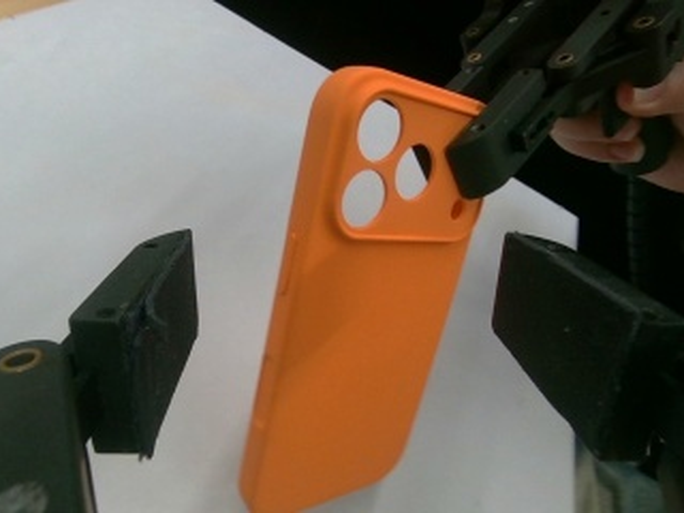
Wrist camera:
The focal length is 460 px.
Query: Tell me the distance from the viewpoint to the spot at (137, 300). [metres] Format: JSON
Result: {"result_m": 0.071}
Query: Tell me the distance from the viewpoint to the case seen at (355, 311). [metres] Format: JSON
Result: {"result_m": 0.146}
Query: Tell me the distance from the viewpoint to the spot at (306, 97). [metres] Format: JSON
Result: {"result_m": 0.429}
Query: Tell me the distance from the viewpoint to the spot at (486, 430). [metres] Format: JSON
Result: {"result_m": 0.277}
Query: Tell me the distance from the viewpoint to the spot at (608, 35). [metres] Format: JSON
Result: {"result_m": 0.155}
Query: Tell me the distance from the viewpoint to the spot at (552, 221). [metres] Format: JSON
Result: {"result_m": 0.459}
